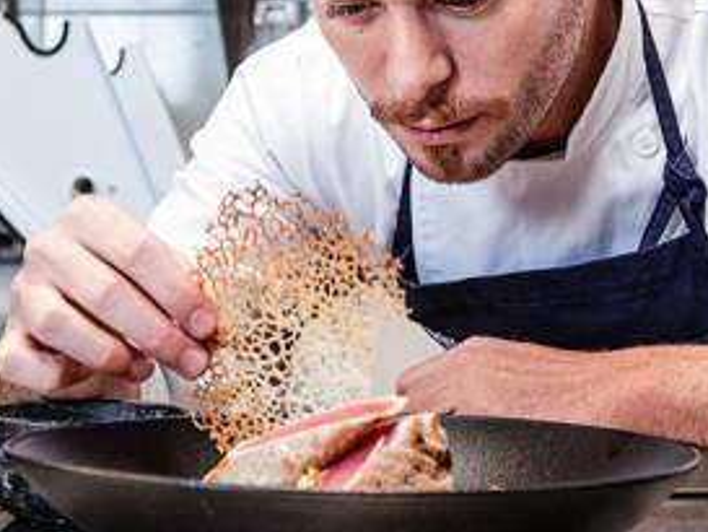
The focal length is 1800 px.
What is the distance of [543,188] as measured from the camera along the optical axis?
167 centimetres

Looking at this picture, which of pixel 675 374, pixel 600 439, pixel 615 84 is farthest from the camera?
pixel 615 84

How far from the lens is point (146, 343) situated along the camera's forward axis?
3.91 ft

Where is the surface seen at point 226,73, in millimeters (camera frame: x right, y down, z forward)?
(-207, -314, 2943)

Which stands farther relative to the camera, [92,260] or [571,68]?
[571,68]

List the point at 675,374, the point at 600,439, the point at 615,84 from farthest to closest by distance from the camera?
1. the point at 615,84
2. the point at 675,374
3. the point at 600,439

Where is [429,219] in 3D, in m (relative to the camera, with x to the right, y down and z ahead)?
(0.07, -0.04, 1.72)

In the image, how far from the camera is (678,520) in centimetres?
120

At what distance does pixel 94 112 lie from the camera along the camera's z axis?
8.95 ft

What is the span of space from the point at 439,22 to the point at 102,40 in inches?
65.4

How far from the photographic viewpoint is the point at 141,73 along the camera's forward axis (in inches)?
110

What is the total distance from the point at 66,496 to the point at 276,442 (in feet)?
0.42

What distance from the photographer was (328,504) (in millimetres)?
829

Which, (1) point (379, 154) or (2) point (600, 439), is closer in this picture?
(2) point (600, 439)

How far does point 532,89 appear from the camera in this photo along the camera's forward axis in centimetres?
144

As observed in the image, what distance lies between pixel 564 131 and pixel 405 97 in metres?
0.36

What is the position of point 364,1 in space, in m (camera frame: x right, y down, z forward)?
(0.01, -0.20, 1.35)

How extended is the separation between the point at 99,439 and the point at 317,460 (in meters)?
0.17

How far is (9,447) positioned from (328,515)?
0.76 ft

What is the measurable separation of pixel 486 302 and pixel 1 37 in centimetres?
127

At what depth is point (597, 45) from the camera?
5.48 ft

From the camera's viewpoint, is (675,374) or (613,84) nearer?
(675,374)

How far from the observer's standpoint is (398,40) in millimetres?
1340
